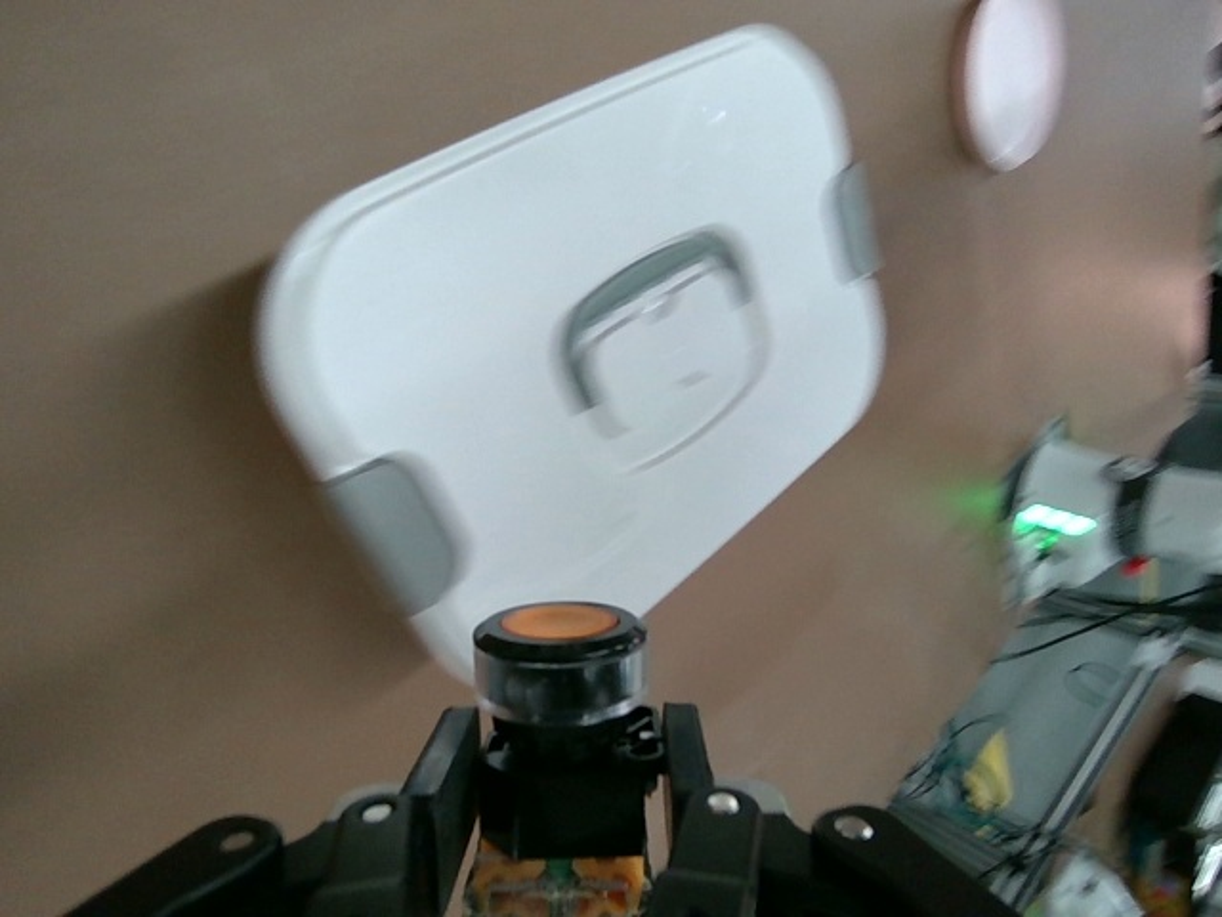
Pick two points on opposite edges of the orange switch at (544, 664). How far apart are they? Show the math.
Physical size ≈ 3.4 cm
Edges: (474, 664), (644, 664)
Size in pixels = 644 - 474 = 170 px
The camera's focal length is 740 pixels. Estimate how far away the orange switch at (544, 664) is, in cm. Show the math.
Distance from the camera = focal length × physical size / size in pixels = 740 × 3.4 / 170 = 14.8 cm
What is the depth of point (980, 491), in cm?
91.9
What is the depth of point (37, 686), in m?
0.353
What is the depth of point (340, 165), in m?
0.398
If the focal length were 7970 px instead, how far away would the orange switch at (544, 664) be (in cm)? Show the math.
Distance from the camera = focal length × physical size / size in pixels = 7970 × 3.4 / 170 = 159.4 cm
